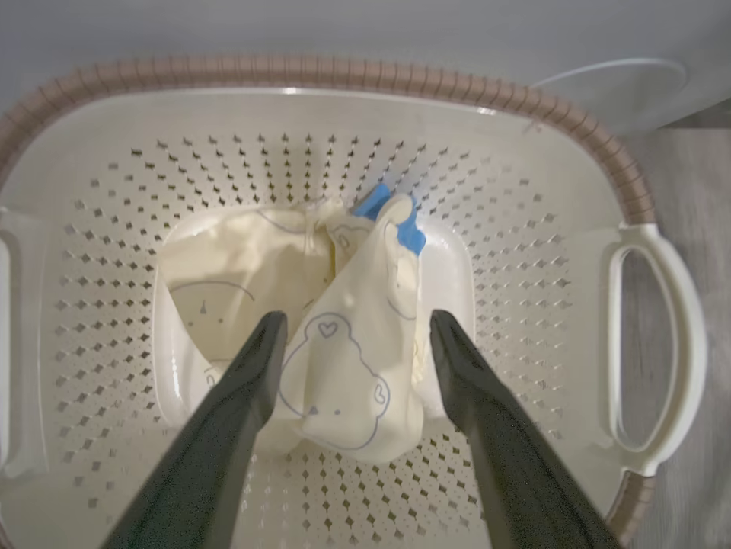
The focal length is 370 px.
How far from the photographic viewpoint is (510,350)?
211mm

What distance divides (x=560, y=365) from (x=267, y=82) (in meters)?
0.18

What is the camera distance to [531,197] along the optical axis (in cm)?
17.5

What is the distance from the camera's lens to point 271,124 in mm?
168

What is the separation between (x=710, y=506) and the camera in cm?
36.0

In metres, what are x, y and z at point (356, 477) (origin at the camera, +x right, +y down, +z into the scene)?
(-0.005, 0.127, 0.233)

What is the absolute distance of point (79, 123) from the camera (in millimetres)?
142

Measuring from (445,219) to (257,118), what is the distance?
0.416 ft

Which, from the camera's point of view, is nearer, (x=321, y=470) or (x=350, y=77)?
(x=350, y=77)

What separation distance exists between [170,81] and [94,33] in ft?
0.09

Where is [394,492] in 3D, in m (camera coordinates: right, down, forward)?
(0.017, 0.130, 0.223)

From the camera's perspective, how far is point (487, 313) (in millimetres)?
228

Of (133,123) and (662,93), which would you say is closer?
(133,123)

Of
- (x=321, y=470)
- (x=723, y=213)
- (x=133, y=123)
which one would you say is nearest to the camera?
(x=133, y=123)

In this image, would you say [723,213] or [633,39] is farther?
[723,213]

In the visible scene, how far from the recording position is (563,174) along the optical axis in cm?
15.8

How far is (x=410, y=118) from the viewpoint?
0.16 meters

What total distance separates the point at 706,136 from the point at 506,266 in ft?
1.12

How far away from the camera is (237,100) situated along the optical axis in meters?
0.15

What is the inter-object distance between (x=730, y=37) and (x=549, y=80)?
0.07 metres

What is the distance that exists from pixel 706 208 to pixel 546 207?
0.32 m

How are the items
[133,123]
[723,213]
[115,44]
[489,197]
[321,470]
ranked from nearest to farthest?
[115,44]
[133,123]
[489,197]
[321,470]
[723,213]

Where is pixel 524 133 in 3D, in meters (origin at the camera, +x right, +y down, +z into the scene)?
(0.067, -0.059, 0.155)
